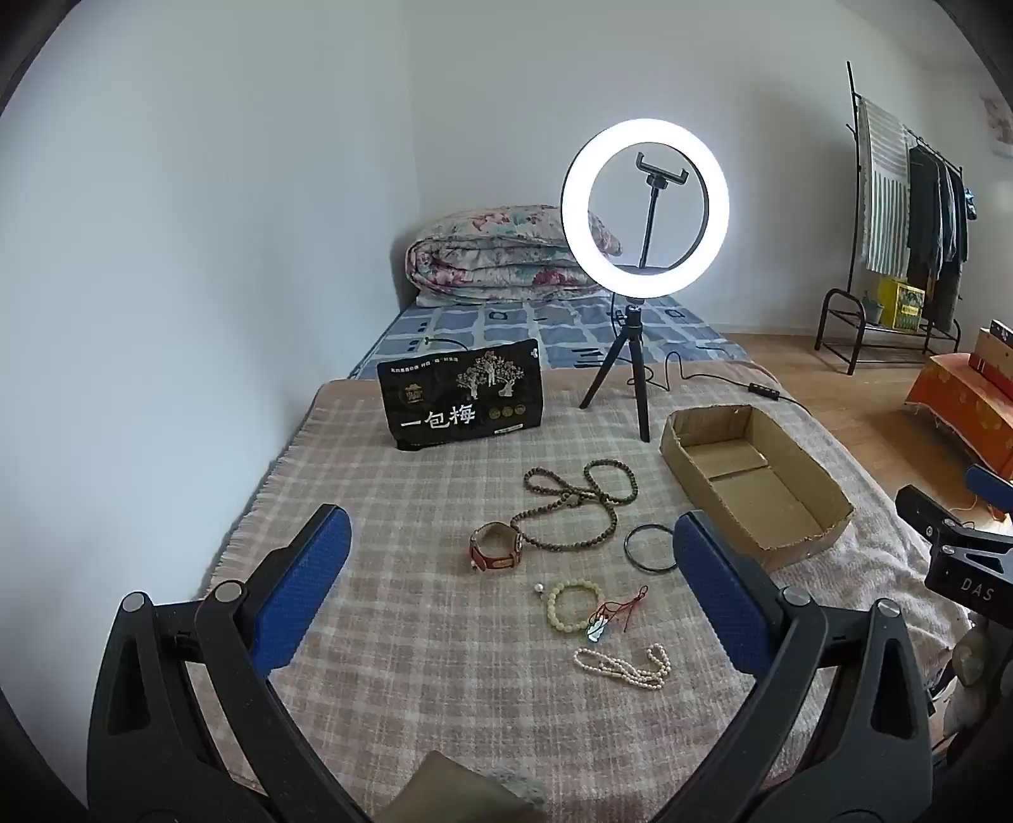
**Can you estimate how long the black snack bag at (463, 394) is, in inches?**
Around 9.4 inches.

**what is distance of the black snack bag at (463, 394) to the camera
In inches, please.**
Around 22.6 inches.

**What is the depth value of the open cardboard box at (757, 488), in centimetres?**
Around 44.4 centimetres.

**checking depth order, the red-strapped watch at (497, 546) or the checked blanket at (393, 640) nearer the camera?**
The checked blanket.

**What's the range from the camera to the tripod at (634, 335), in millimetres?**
Around 570 millimetres.

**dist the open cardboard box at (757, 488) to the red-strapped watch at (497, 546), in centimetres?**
Around 35.5 centimetres.

